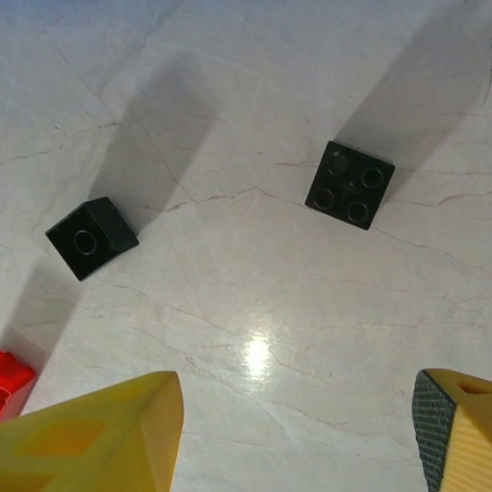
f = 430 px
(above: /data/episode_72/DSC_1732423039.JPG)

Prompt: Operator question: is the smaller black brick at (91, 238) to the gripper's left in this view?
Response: Yep

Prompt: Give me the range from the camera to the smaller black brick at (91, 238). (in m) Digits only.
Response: 0.218

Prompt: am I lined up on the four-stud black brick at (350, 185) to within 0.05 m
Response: Yep

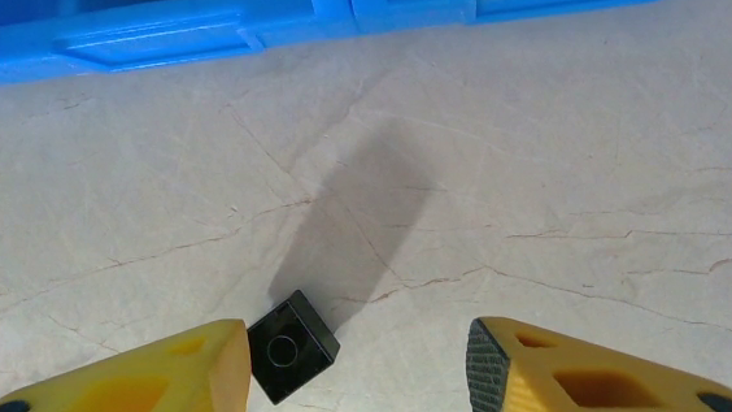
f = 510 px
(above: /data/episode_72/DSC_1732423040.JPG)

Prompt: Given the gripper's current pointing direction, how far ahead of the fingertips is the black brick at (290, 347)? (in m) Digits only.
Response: 0.084

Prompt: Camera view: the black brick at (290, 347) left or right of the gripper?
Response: left

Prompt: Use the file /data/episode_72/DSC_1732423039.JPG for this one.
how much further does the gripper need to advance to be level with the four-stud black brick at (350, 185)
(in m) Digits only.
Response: 0.111

